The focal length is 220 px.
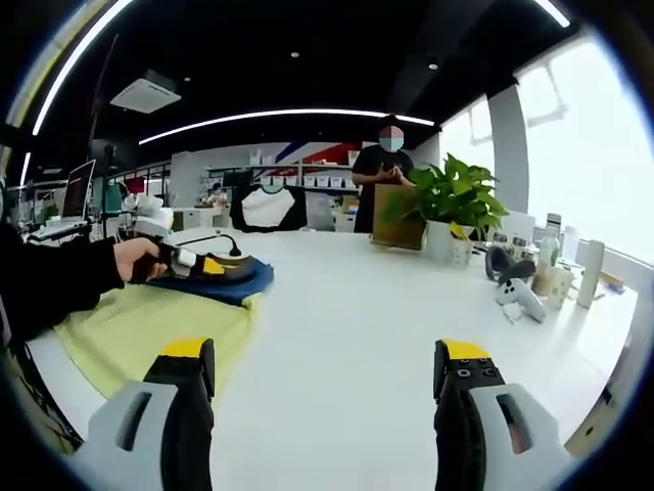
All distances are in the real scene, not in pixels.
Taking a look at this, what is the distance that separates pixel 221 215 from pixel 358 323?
13.282 ft

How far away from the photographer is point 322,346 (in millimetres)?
234

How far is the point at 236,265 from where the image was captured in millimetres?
476

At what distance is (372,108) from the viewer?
11.126ft

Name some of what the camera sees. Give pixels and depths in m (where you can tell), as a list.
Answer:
- template [143,332]
- person [383,174]: 1.496 m
- garment [233,287]: 0.348 m

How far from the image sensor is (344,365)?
7.90 inches

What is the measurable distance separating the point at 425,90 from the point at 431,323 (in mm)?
3551

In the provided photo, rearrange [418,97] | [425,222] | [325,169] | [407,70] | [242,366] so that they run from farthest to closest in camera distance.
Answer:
[325,169]
[418,97]
[407,70]
[425,222]
[242,366]

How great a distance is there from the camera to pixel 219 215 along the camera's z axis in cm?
368.2

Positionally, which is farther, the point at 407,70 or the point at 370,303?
the point at 407,70

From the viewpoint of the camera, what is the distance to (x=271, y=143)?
16.719 feet

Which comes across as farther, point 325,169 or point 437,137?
point 325,169

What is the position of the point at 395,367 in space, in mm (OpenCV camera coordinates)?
(76, 131, 194)

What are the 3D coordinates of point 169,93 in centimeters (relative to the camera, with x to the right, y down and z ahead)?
(-217.8, -211.4, 184.5)

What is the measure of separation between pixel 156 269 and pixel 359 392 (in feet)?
1.105

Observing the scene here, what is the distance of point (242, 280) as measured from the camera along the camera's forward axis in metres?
0.382

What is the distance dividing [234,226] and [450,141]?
3.858 meters

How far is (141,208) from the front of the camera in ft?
0.845
